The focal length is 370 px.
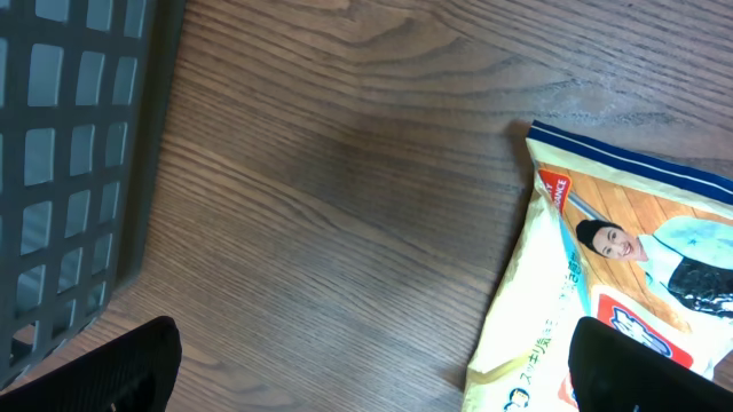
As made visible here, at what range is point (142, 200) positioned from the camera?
26.4 cm

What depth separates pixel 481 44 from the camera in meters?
0.205

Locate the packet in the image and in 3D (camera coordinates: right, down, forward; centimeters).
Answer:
[624, 275], at (14.7, 3.9, 21.1)

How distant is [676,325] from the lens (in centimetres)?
20.2

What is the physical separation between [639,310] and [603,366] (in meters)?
0.164

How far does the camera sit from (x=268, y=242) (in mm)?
264

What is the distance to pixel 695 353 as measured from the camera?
206 mm

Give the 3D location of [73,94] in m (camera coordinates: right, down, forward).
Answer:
(-0.136, -0.052, 0.170)

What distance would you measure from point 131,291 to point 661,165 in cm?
37.9

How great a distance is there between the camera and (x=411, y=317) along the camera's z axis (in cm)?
25.3

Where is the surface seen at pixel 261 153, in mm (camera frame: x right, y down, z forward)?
(-71, -36, 249)

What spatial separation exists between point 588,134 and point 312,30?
0.170 meters

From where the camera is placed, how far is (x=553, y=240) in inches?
8.54

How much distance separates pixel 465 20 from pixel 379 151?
0.288 feet

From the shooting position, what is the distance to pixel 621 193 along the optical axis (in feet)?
0.658

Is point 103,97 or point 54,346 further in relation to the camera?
point 54,346

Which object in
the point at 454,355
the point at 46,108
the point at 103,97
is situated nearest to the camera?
the point at 46,108

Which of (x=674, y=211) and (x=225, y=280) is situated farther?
(x=225, y=280)
